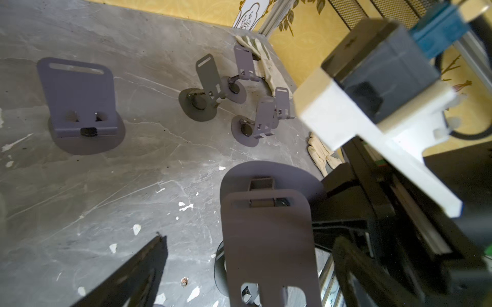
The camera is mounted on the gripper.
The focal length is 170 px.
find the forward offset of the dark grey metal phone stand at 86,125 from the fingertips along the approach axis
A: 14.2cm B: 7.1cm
A

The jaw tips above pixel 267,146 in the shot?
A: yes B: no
B

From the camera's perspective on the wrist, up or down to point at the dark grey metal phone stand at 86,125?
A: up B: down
A

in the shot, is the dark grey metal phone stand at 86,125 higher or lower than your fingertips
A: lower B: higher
B

